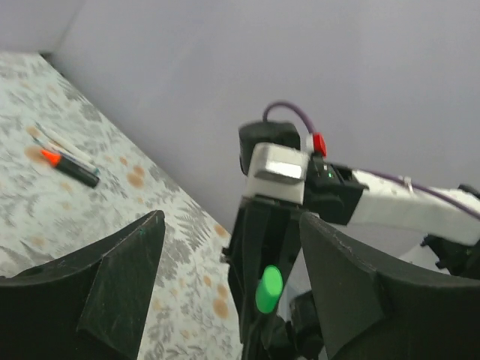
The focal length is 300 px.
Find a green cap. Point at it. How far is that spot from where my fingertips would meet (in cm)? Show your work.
Where the fingertips would meet: at (231, 218), depth ≈ 14.9 cm
Green cap: at (268, 290), depth ≈ 22.8 cm
Forward = object depth - fingertip depth = 22.8 - 14.9 = 7.9 cm
Right of the fingertips ≈ 2.8 cm
Down from the fingertips ≈ 6.6 cm
Straight-line distance = √(forward² + right² + down²) = √(7.9² + 2.8² + 6.6²) = 10.7 cm
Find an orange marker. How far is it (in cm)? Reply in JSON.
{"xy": [58, 161], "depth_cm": 47.1}
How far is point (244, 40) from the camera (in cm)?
64.0
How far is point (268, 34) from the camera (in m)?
0.628
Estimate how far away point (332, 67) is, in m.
0.626
